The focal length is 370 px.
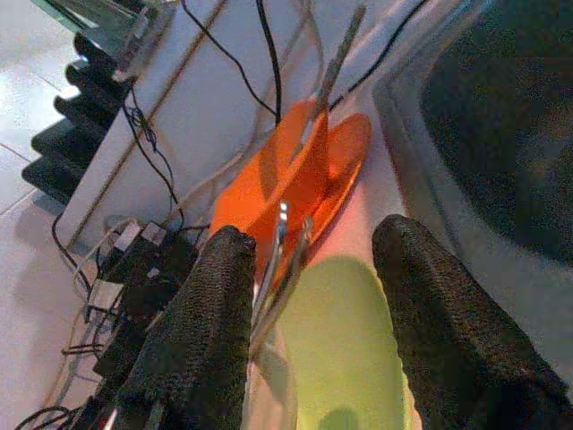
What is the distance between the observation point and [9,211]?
66.7cm

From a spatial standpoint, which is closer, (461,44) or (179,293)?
(179,293)

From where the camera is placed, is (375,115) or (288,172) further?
(375,115)

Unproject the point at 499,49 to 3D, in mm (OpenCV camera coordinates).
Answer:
(200, -157, 338)

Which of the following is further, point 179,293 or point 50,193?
point 50,193

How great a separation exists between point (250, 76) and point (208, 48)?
62 mm

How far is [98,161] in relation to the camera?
571mm

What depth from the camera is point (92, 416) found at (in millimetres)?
435

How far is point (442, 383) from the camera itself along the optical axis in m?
0.07

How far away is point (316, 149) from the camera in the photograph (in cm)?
29.4

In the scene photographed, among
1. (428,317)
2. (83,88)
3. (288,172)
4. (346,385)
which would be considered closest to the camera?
(428,317)

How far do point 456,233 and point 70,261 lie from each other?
70.2 centimetres

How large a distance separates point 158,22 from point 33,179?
0.43 m

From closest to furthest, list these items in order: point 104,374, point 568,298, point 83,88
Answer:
1. point 568,298
2. point 104,374
3. point 83,88

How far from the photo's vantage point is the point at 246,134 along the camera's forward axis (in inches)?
20.49

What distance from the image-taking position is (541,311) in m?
0.13

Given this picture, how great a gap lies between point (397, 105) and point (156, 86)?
1.066 ft

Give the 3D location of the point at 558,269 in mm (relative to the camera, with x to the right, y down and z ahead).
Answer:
(103, 21, 137)

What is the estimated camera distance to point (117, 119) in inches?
20.36

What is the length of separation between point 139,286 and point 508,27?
0.58m

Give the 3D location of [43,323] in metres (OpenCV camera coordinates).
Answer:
(-0.416, 0.184, 0.607)

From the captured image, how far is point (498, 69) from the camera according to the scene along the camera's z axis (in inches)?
13.47

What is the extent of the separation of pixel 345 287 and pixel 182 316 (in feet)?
0.52
